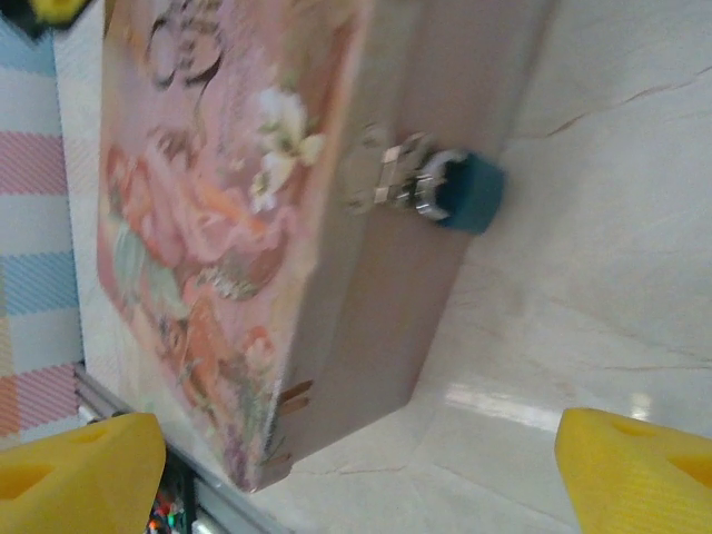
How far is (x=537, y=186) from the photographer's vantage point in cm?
15.5

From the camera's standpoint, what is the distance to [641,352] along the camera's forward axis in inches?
5.41

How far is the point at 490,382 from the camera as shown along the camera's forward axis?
6.92 inches

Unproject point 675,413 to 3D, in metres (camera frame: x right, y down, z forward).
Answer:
(0.099, 0.044, 0.132)

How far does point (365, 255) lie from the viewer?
13.2 cm

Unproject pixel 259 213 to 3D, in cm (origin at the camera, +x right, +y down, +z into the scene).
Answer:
(-2.7, -1.7, 13.2)

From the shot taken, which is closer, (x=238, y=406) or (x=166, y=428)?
(x=238, y=406)

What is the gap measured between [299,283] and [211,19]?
0.304 ft

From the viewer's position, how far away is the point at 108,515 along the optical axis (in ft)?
0.248

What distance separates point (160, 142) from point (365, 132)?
10.5cm

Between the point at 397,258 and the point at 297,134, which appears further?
the point at 397,258

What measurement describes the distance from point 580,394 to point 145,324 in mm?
187

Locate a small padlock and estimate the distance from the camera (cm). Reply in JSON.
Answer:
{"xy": [467, 191], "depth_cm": 13.7}

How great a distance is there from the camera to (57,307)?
0.670 m

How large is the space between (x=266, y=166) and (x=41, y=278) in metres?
0.688

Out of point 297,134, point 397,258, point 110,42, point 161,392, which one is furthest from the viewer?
point 161,392

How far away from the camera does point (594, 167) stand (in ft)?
0.464

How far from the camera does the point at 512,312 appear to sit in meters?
0.166
